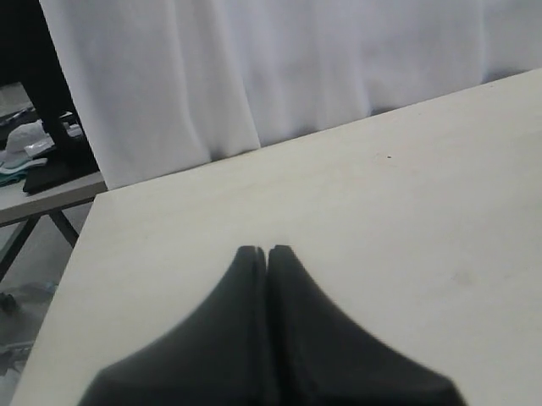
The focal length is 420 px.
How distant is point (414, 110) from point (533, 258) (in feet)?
1.242

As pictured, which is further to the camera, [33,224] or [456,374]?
[33,224]

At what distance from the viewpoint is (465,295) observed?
0.350 m

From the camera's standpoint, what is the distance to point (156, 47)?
23.31 inches

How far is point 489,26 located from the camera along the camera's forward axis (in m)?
0.683

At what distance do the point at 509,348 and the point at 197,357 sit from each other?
1.034 ft

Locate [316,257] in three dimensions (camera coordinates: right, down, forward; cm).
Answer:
(4.9, 7.6, 43.4)

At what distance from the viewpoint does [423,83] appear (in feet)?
2.322

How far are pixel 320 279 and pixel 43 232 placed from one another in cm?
196.0

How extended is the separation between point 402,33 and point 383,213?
1.114 feet

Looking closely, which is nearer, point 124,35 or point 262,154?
point 124,35

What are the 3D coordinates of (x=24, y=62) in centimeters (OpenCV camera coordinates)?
(-40.4, -20.2, 69.4)

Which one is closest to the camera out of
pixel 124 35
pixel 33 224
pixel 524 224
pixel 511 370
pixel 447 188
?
pixel 511 370

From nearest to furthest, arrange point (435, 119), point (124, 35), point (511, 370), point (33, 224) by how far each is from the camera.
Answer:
point (511, 370) < point (124, 35) < point (435, 119) < point (33, 224)

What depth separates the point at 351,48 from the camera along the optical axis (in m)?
0.655

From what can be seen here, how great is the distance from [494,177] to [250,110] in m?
0.362

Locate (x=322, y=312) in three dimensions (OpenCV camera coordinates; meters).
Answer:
(0.010, 0.024, 0.079)

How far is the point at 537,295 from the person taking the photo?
0.333 metres

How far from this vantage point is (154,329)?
1.313ft

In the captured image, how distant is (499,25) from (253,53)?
405 mm

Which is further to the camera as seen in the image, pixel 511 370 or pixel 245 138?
pixel 245 138

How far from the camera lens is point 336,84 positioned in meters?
0.679

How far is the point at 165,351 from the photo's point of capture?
6.2cm
